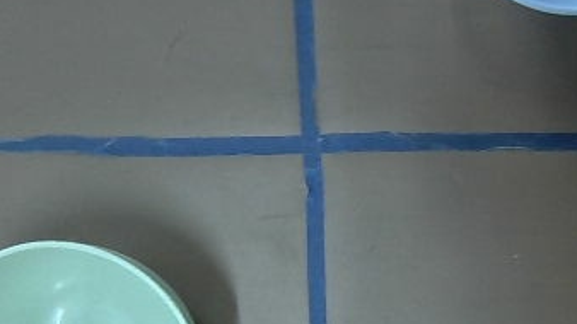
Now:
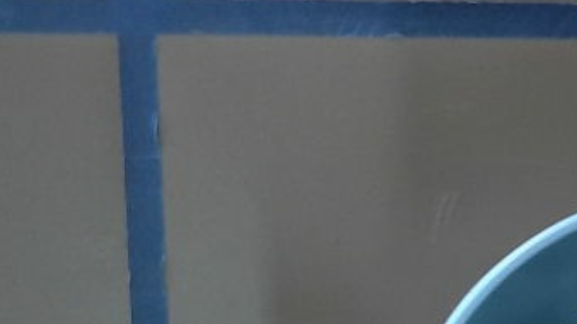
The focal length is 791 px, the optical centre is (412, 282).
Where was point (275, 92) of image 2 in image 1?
out of view
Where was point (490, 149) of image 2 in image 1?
out of view
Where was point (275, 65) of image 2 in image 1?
out of view
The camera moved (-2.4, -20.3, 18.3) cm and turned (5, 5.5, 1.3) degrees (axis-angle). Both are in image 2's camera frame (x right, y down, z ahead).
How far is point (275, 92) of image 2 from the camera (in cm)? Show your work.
Same point in image 1: out of view, so can't triangulate
Depth by eye ≈ 21.5 cm
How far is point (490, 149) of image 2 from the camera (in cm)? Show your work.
Same point in image 1: out of view, so can't triangulate
Depth by eye ≈ 22.3 cm
